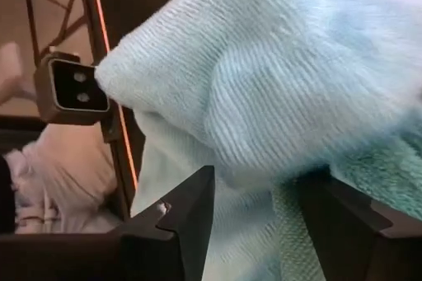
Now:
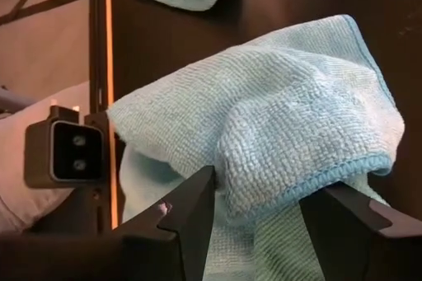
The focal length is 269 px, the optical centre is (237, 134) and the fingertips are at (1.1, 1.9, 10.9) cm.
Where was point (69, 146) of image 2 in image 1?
[71, 81]
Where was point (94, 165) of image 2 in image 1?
[97, 98]
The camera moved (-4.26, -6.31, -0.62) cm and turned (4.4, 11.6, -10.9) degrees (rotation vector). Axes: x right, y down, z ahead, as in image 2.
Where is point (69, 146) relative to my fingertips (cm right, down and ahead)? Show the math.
Same point in image 1: (71, 81)
Lens distortion: small
Without the rotation = (71, 81) rotated by (-4.4, -11.6, 10.9) degrees = (2, 55)
Disparity in y = 55 − 146 = -91 px
Pixels from centre = 55 − 134 = -79 px
Depth = (focal length × move down − pixels from centre × move ahead) / disparity = (269 × (-6.31) − (-79) × (-0.62)) / (-91) = (-1697.39 − 48.98) / (-91) = -1746.37 / (-91) = 19.2 cm
Right of the camera = (x − centre x) × depth / focal length = (69 − 237) × 19.2 / 269 = -12.0 cm
Down from the camera = (y − centre y) × depth / focal length = (146 − 134) × 19.2 / 269 = 0.9 cm
From the fingertips = (right, down, depth) − fingertips = (-12.0, 0.9, 19.2) − (1.1, 1.9, 10.9) = (-13.1, -1.0, 8.3) cm
Between the fingers? no
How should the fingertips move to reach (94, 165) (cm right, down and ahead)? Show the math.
Same point in image 1: (97, 98)
Lens distortion: small
Without the rotation = (97, 98) rotated by (-4.4, -11.6, 10.9) degrees = (30, 81)
Disparity in y = 81 − 165 = -84 px
Pixels from centre = 81 − 134 = -53 px
Depth = (focal length × move down − pixels from centre × move ahead) / disparity = (269 × (-6.31) − (-53) × (-0.62)) / (-84) = (-1697.39 − 32.86) / (-84) = -1730.25 / (-84) = 20.6 cm
Right of the camera ≈ -11.1 cm
Down from the camera ≈ 2.3 cm
From the fingertips = (right, down, depth) − fingertips = (-11.1, 2.3, 20.6) − (1.1, 1.9, 10.9) = (-12.2, 0.4, 9.7) cm
Between the fingers? no
